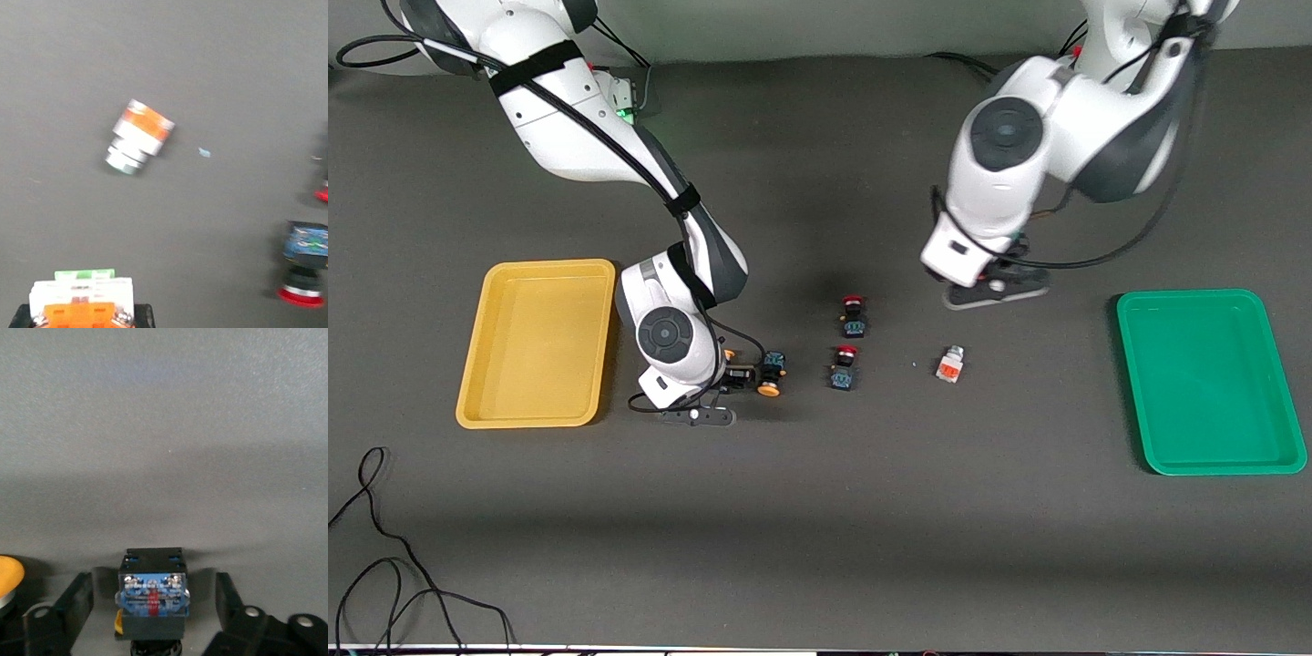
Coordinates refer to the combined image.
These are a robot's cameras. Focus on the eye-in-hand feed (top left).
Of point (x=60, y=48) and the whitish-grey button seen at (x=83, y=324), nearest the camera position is the whitish-grey button seen at (x=83, y=324).
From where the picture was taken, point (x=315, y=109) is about three hundred eighty-four millimetres away.
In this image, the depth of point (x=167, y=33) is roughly three hundred seventy-three millimetres.
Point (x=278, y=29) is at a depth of three hundred seventy-five millimetres.
